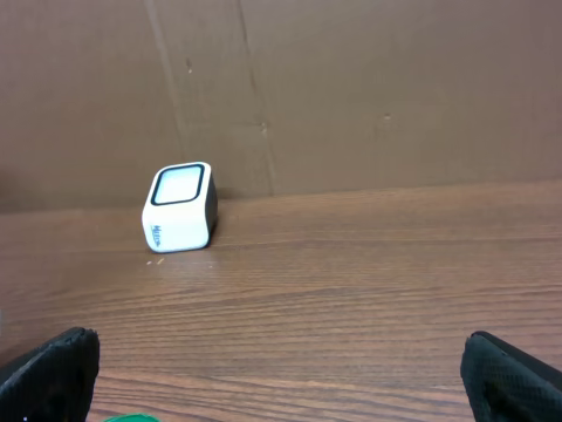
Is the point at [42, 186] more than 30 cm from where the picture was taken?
yes
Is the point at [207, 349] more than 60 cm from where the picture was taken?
no
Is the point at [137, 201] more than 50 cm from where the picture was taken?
yes
